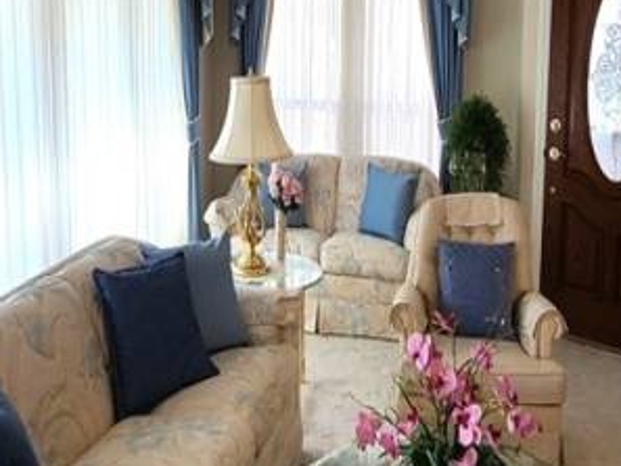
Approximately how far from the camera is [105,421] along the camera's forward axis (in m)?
2.26

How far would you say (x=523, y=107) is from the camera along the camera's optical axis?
13.9 feet

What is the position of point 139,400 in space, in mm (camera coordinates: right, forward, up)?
(-513, 2287, -488)

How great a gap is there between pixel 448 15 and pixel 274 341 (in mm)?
2818

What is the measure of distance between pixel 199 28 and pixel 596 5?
241 centimetres

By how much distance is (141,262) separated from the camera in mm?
2594

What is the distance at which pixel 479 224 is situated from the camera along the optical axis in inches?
125

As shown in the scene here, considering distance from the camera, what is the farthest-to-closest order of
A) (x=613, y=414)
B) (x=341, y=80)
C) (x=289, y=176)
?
1. (x=341, y=80)
2. (x=289, y=176)
3. (x=613, y=414)

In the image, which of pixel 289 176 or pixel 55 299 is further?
pixel 289 176

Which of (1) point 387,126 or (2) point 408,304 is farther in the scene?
(1) point 387,126

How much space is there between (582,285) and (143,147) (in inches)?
99.3

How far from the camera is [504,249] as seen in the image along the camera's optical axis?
2.97 meters

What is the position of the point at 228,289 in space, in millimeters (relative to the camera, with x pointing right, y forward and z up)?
(-289, 2667, -188)

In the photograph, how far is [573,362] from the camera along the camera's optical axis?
3888 millimetres

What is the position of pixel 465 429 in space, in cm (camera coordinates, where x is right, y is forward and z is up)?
(33, 162, -41)

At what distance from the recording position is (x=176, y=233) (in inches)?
178

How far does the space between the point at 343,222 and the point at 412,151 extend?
88cm

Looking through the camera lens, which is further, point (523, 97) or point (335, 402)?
point (523, 97)

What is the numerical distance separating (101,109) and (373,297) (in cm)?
175

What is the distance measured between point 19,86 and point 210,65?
244cm

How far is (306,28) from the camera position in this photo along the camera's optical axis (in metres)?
4.96

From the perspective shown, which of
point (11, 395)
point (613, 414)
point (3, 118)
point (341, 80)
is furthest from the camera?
point (341, 80)

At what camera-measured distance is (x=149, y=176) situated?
4086mm
